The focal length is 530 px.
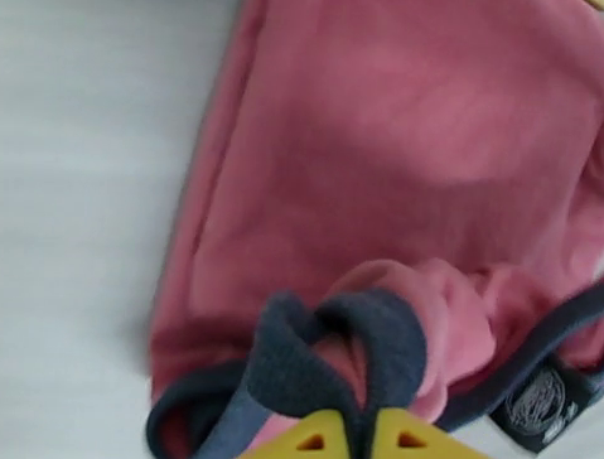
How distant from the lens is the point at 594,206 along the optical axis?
278 mm

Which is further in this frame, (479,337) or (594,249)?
(594,249)

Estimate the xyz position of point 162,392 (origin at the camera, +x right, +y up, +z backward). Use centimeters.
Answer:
(-5.9, -6.9, -20.9)

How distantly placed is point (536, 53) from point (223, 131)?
0.511 feet

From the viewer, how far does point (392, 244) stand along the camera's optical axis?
23.4cm

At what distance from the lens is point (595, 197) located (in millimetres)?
277

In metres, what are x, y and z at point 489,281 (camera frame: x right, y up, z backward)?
(0.079, -0.023, -0.213)

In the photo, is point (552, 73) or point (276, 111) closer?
point (276, 111)

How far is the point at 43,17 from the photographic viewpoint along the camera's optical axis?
16.6cm

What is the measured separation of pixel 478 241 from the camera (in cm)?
25.1

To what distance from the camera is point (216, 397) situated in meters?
0.192

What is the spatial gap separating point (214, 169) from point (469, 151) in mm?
117

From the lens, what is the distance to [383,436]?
0.079 m

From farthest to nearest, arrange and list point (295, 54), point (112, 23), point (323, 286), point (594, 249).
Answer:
point (594, 249) → point (323, 286) → point (295, 54) → point (112, 23)

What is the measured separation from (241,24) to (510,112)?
136 millimetres

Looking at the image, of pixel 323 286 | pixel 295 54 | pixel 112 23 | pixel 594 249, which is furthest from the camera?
pixel 594 249

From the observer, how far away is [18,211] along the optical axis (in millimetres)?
182

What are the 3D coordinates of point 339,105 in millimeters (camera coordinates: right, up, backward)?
(15, 50, -211)

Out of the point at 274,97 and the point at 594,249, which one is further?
the point at 594,249

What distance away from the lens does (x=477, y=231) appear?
249mm

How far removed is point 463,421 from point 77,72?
202mm

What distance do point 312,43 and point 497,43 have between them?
0.091m

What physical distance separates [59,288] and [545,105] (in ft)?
0.801
